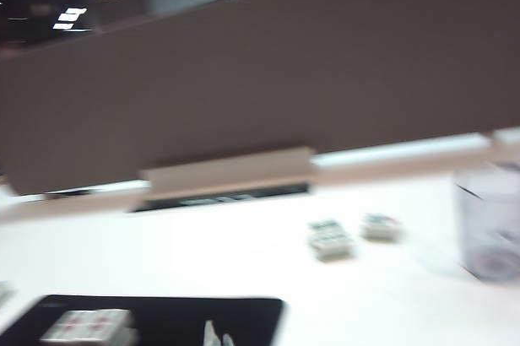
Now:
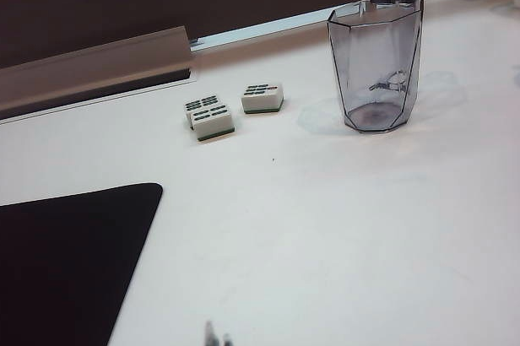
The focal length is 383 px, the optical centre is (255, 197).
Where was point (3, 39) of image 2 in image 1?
[166, 145]
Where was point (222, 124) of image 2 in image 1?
[343, 248]
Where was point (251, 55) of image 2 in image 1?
[368, 177]
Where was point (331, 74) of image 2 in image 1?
[448, 209]
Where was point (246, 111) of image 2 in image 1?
[362, 236]
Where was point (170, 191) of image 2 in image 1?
[295, 307]
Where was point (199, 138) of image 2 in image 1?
[321, 256]
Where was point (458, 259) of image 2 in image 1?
out of view
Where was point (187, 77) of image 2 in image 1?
[308, 190]
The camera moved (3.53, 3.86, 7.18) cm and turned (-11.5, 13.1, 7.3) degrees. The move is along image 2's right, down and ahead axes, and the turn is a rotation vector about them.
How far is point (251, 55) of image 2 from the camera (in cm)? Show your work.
Match in image 1: (368, 177)
Lens distortion: small
Without the rotation = (368, 177) rotated by (11.5, -13.1, -7.3) degrees = (271, 91)
Shift in y = 91 - 55 = 36 px
Pixels from centre = 91 - 197 = -106 px
Depth = (focal length × move down - pixels from centre × move ahead) / shift = (383 × 3.86 - (-106) × 7.18) / 36 = (1478.38 - (-761.08)) / 36 = 2239.46 / 36 = 62.2 cm
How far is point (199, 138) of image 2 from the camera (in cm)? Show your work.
Match in image 1: (321, 256)
Lens distortion: small
Without the rotation = (321, 256) rotated by (11.5, -13.1, -7.3) degrees = (234, 175)
Shift in y = 175 - 138 = 37 px
Pixels from centre = 175 - 197 = -22 px
Depth = (focal length × move down - pixels from centre × move ahead) / shift = (383 × 3.86 - (-22) × 7.18) / 37 = (1478.38 - (-157.96)) / 37 = 1636.34 / 37 = 44.2 cm
